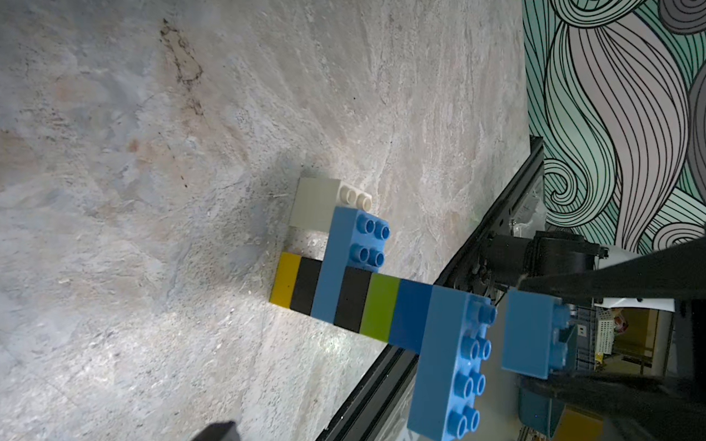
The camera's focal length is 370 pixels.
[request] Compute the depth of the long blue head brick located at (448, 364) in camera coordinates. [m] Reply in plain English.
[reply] The long blue head brick located at (448, 364) appears at a camera distance of 0.163 m.
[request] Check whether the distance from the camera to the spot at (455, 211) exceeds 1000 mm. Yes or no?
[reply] no
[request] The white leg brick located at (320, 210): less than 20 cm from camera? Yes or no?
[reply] no
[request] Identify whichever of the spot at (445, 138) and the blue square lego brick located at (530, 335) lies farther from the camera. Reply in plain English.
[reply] Between the blue square lego brick located at (530, 335) and the spot at (445, 138), the one that lies farther from the camera is the spot at (445, 138).
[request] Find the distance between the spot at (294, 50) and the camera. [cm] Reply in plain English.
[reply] The camera is separated from the spot at (294, 50) by 25.0 cm.
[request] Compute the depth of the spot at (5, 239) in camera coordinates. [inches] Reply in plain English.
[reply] The spot at (5, 239) has a depth from the camera of 6.6 in.
